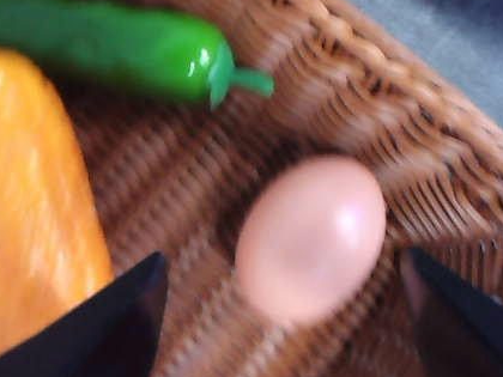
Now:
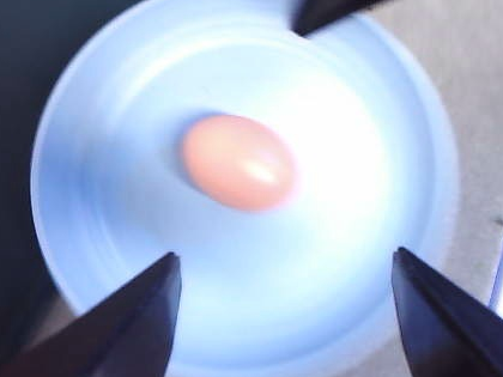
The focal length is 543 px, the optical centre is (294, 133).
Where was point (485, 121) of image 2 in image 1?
out of view
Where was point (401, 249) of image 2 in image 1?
on the gripper
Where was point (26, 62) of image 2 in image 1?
out of view
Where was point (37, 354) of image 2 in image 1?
on the gripper
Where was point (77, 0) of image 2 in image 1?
out of view
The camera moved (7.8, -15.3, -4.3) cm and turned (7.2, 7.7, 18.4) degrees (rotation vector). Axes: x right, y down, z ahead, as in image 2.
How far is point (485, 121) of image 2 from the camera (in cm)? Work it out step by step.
Same point in image 1: out of view, so can't triangulate
Depth ~ 36.0 cm
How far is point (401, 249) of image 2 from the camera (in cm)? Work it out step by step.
Same point in image 1: it moves with the camera, so can't triangulate
Depth ~ 12.8 cm
